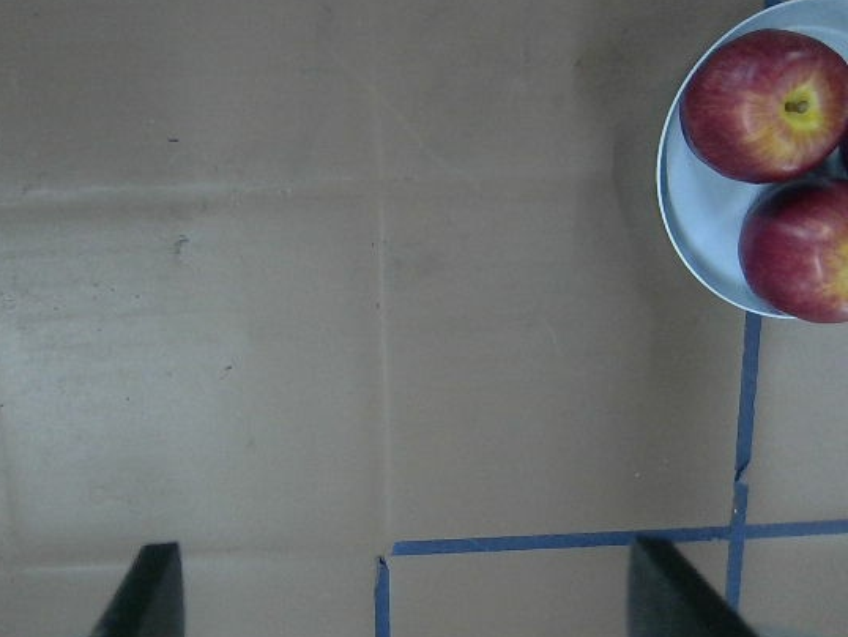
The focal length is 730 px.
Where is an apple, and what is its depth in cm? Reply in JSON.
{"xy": [765, 103], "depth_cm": 36.3}
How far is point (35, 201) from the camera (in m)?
0.434
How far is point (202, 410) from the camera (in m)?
0.460
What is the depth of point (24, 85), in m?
0.422
